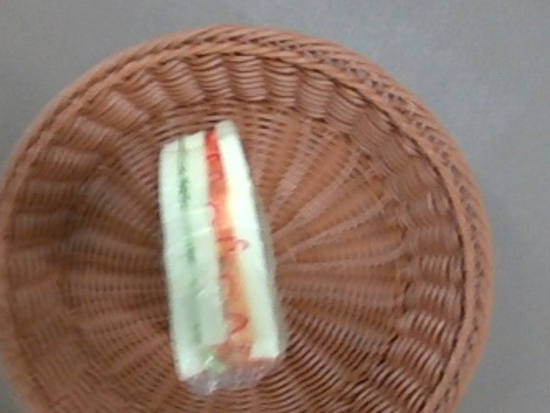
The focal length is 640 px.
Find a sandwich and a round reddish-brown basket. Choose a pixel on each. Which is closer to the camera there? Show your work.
Sandwich: pixel (215, 265), depth ≈ 31.6 cm
Round reddish-brown basket: pixel (372, 154), depth ≈ 38.9 cm
Depths: 31.6 < 38.9
Closer to the camera: sandwich
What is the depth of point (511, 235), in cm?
40.5
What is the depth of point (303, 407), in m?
0.419
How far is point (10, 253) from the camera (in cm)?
38.3
